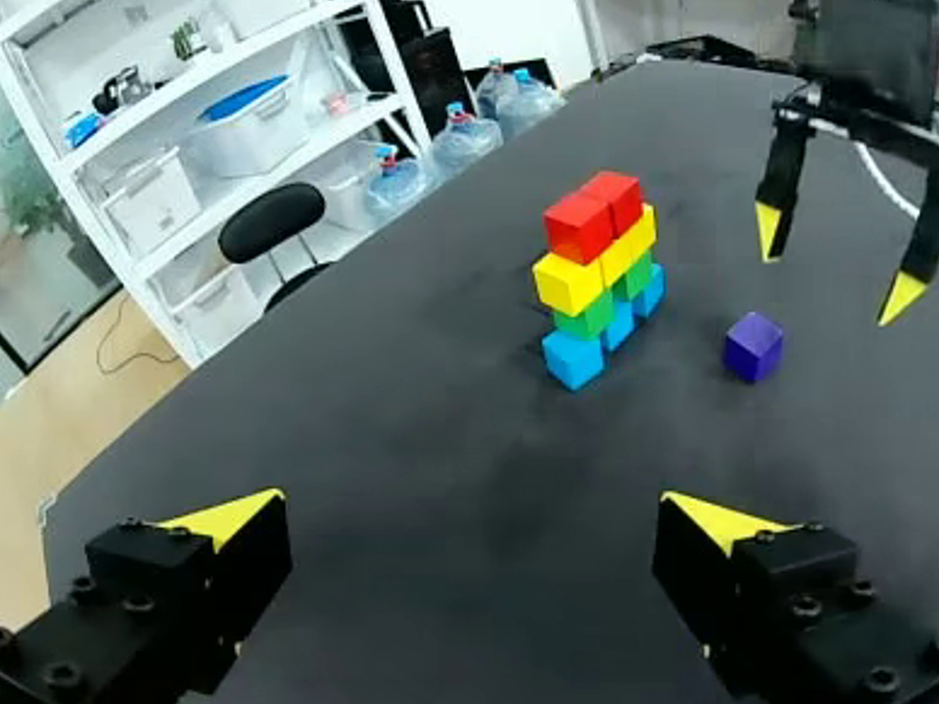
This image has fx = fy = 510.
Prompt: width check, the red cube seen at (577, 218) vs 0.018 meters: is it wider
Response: Yes

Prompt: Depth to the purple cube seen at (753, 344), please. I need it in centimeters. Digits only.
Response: 29.3

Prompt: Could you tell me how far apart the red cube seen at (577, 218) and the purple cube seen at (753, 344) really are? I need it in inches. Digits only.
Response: 5.6

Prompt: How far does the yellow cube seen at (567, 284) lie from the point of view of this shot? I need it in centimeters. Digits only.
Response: 30.4

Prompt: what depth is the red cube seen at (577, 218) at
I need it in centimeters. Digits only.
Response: 29.4

